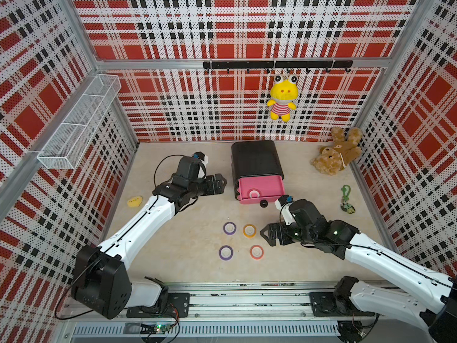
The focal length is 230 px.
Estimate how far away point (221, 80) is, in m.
0.998
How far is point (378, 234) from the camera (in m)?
0.927
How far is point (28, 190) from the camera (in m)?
0.627
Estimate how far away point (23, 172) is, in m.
0.579
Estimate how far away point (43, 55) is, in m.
0.682
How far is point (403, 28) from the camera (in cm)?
83.6
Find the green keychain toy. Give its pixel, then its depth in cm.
(346, 188), 105.0 cm
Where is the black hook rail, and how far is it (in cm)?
(208, 66), 90.3 cm
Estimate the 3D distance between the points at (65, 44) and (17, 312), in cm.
81.7
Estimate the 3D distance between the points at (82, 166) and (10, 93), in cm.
33.5
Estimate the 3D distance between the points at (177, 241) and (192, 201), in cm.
27.7
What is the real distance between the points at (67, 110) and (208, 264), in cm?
72.4
